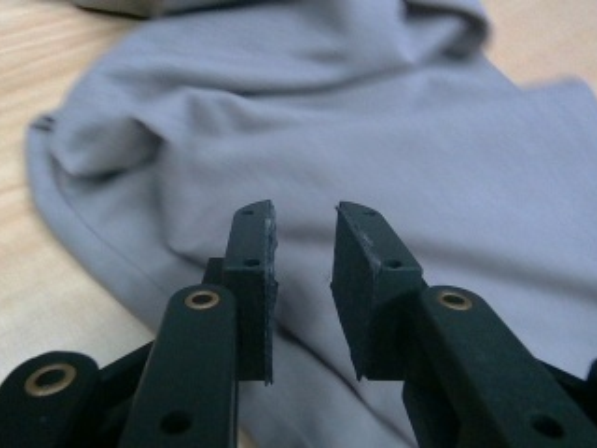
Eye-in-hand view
Question: what depth is the spot at pixel (49, 126) at
Tell me briefly.
Answer: Maybe 0.147 meters.

Question: Looking at this photo, what's the depth of the spot at pixel (426, 378)? Tell me briefly.
Answer: The camera is 0.070 meters from the spot at pixel (426, 378).

Question: What distance separates the spot at pixel (551, 144) from the camera? Tell me briefly.
Answer: Estimated at 0.185 meters.

Question: Would you say the spot at pixel (305, 277) sits under 0.3 meters away from the camera? Yes or no?
Answer: yes

Question: The spot at pixel (586, 51) is how far from the camera? Tell me briefly.
Answer: It's 0.251 meters away.

Question: how far away is the spot at pixel (262, 185) from the camera in this shot
Tell me briefly.
Answer: The camera is 0.130 meters from the spot at pixel (262, 185).

Question: how far between the spot at pixel (49, 126) and the spot at pixel (586, 51)
Tell me briefly.
Answer: Straight line: 0.292 meters.

